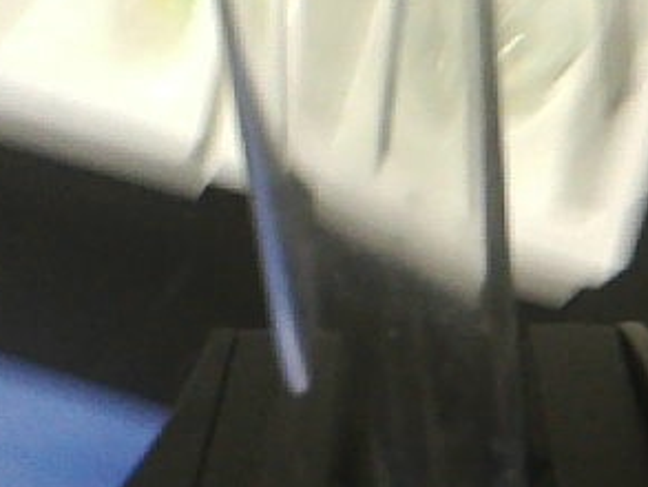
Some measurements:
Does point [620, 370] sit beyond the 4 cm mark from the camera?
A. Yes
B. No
A. Yes
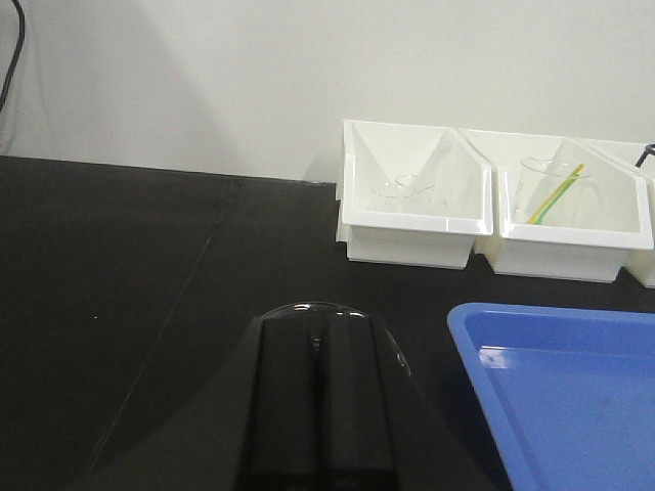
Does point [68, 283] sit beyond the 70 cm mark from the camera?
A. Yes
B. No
B. No
